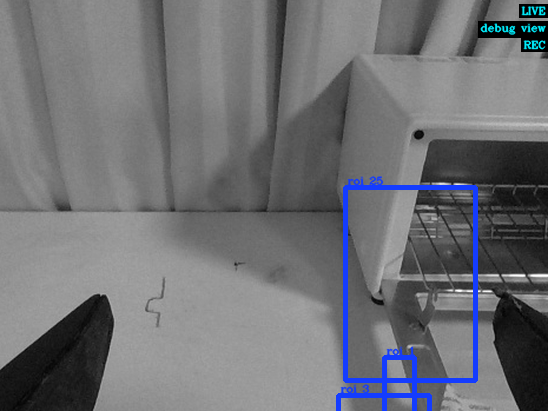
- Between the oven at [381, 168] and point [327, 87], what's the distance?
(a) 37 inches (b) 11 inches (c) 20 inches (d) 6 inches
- d
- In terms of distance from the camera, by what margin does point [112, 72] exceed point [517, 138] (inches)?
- 5 inches
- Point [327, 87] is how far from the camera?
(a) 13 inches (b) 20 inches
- b
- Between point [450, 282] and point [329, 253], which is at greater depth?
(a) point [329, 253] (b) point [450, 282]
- a
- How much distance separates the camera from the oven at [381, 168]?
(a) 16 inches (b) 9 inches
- a
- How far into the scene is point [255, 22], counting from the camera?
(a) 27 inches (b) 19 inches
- b
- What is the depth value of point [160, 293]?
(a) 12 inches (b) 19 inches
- b
